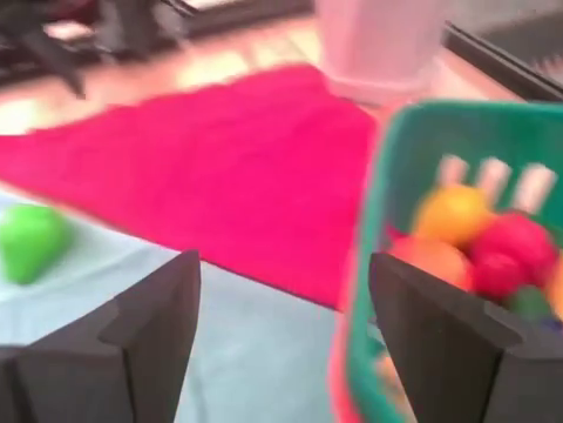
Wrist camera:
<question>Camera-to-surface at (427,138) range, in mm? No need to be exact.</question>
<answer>269 mm</answer>
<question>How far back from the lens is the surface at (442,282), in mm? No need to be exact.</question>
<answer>86 mm</answer>
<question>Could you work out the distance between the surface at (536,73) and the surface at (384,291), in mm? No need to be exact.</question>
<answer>400 mm</answer>
